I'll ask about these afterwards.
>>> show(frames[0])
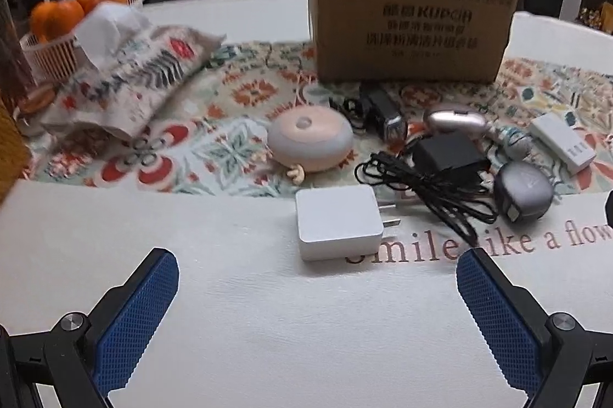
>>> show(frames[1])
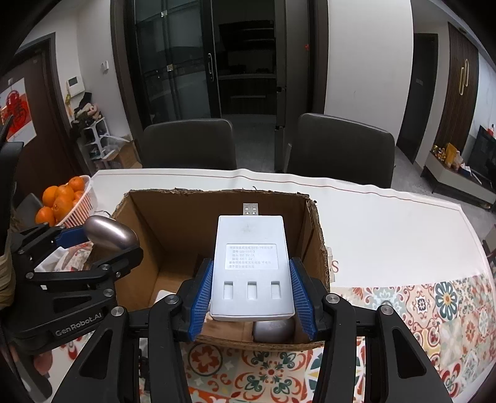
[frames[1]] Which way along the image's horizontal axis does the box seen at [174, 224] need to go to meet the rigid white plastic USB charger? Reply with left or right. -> right
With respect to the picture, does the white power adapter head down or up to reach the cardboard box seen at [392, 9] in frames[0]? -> up
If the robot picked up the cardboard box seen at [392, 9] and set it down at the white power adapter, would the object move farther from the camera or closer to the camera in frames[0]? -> closer
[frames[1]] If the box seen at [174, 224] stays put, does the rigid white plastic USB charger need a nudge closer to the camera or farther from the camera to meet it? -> farther
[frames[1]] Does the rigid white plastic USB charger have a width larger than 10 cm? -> no
